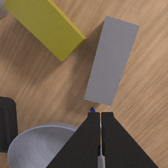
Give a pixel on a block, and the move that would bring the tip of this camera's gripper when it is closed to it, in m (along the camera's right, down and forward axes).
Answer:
[110,60], offset (0.026, -0.063, 0.080)

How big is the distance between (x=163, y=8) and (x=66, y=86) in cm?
21.2

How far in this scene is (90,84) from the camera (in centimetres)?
20.1

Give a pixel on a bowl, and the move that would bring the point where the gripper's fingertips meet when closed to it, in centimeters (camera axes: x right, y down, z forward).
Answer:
(41, 145), offset (-11.0, 11.3, 19.8)

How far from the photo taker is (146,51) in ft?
0.697

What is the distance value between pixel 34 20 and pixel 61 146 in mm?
264

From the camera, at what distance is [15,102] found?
0.911 ft

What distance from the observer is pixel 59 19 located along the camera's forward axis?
0.523 feet

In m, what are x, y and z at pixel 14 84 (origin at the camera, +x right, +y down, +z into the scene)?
(-0.134, 0.001, 0.263)

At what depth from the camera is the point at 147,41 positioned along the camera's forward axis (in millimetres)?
207

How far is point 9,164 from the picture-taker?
260 millimetres

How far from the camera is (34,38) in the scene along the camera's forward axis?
0.229 metres

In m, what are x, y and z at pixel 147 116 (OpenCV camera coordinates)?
(0.137, 0.068, 0.255)

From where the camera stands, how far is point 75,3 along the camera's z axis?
7.96 inches

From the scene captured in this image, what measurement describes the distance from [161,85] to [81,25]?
0.185 metres

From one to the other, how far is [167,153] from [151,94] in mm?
168
